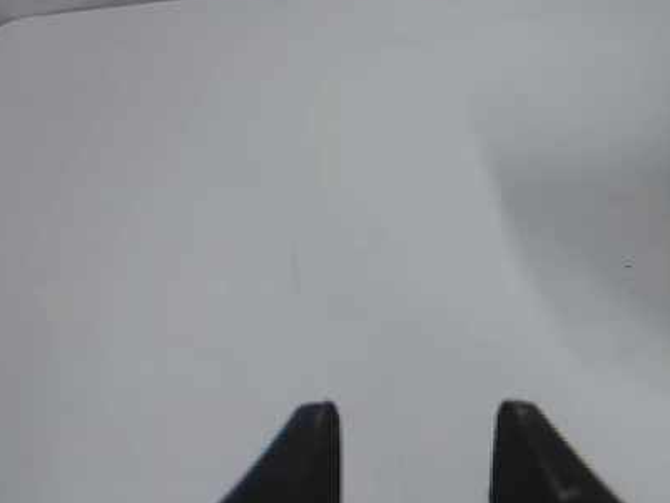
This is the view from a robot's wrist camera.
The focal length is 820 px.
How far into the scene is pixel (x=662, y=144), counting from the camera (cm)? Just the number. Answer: 52.0
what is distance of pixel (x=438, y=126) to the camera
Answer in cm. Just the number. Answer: 56.0
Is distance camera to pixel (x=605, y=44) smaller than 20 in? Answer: No.
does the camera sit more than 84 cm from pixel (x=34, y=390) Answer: No.
